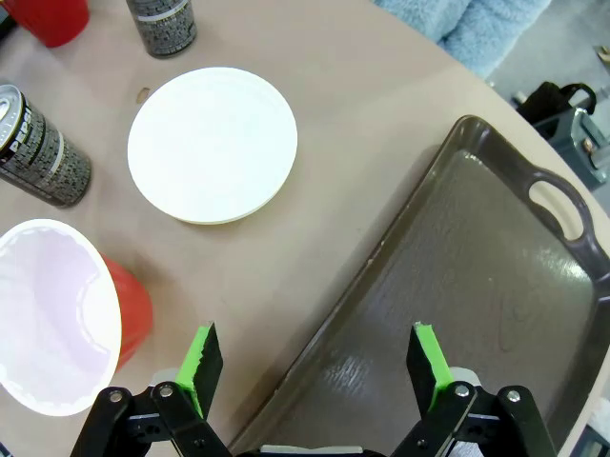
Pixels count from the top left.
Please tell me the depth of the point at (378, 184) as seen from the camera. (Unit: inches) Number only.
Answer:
10.8
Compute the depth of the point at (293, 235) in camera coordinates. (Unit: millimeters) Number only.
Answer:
258
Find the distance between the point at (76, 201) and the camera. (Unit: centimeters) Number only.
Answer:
24.0
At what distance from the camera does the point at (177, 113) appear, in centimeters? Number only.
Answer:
21.6
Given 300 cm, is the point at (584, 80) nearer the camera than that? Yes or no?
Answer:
yes
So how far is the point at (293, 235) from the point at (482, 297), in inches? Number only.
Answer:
6.6
